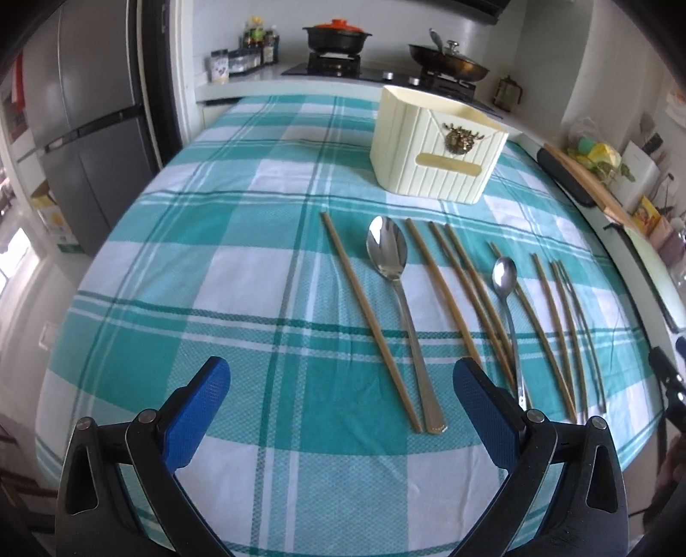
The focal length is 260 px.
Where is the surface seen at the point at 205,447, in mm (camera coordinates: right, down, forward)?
(-91, 111, 136)

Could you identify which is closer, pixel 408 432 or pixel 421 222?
pixel 408 432

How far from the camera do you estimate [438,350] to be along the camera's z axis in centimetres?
20.3

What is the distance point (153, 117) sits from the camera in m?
0.531

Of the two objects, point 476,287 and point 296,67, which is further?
point 296,67

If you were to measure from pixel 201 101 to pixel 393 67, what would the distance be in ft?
2.853

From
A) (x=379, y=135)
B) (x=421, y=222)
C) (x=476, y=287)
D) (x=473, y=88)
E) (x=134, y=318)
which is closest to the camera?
(x=134, y=318)

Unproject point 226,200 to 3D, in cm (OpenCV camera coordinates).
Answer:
(-14.0, -10.1, 29.1)

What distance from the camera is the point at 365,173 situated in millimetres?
357

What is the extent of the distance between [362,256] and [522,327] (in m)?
0.185

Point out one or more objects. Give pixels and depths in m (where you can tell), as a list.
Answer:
- fridge (85, 128)
- large spoon (387, 256): 0.243 m
- small spoon (505, 274): 0.246 m
- teal checked tablecloth (214, 265): 0.231 m
- cream utensil holder (433, 150): 0.279 m

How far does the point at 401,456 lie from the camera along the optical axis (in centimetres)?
14.9

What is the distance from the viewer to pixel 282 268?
0.237 metres

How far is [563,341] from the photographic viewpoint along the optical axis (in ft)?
0.699

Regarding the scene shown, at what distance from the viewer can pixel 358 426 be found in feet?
0.529

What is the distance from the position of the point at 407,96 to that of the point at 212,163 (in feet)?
1.041

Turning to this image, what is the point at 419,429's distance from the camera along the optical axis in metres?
0.161

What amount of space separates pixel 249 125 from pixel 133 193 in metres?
0.685
